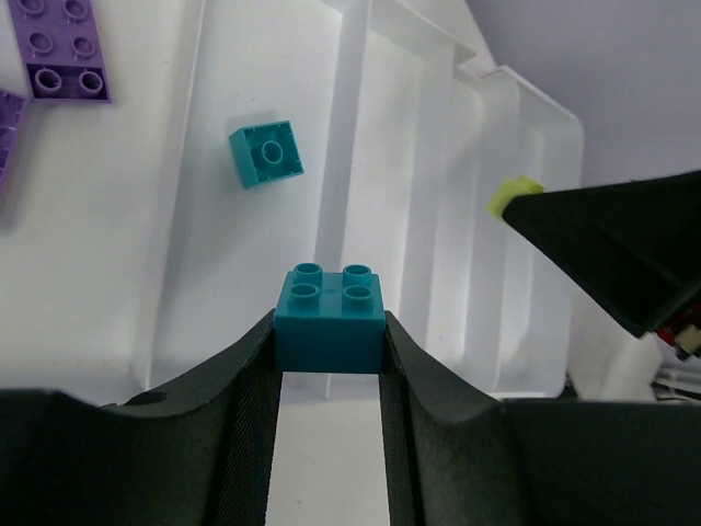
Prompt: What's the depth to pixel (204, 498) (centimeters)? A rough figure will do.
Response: 7 cm.

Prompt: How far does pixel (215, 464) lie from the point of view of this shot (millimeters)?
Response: 70 mm.

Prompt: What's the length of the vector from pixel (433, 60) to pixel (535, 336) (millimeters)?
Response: 271 mm.

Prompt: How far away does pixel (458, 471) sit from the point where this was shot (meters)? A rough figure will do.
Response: 0.05 m.

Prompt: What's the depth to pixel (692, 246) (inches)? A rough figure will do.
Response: 6 in.

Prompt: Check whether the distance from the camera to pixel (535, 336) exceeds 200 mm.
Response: Yes.

